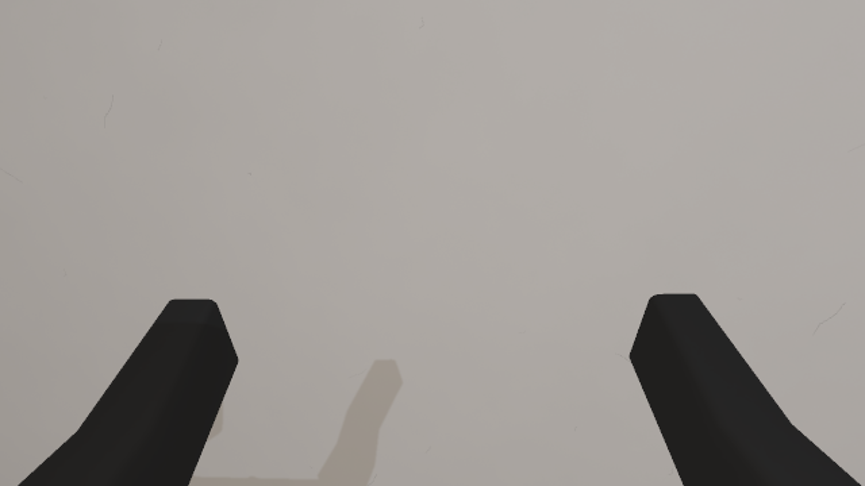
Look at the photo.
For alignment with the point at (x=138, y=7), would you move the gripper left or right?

left

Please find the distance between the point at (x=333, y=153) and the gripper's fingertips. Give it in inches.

6.1 in

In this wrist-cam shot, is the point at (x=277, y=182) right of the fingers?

no

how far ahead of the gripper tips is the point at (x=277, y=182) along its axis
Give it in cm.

14.3 cm

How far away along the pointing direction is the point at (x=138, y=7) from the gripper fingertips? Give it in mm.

182 mm

